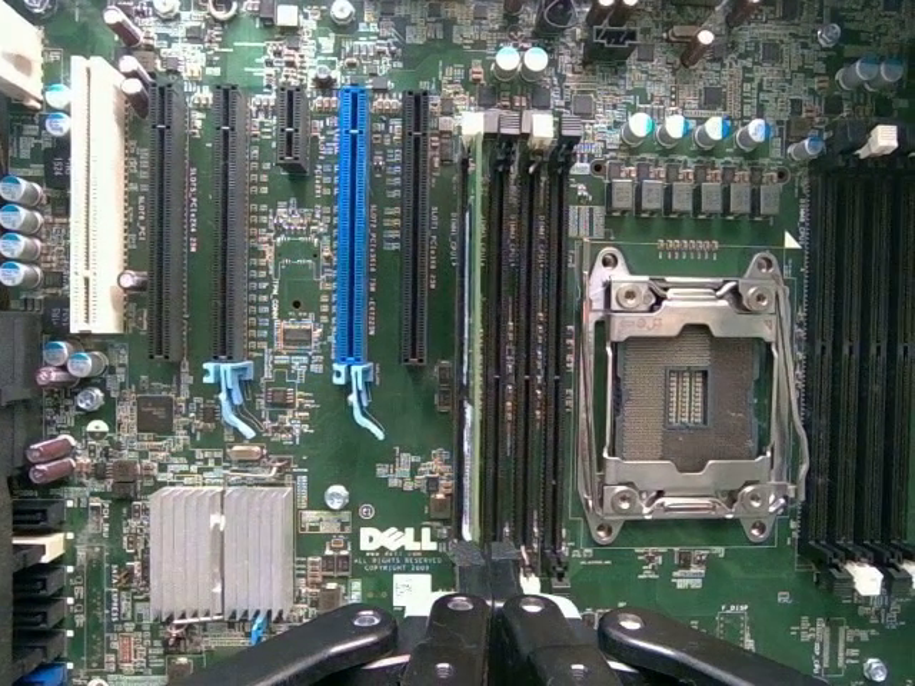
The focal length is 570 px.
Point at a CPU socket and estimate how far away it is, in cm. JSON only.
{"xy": [695, 385], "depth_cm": 19.7}
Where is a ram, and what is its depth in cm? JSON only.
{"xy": [469, 330], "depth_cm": 17.7}
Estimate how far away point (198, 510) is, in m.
0.183
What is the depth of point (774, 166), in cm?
20.0
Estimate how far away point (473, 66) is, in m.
0.194
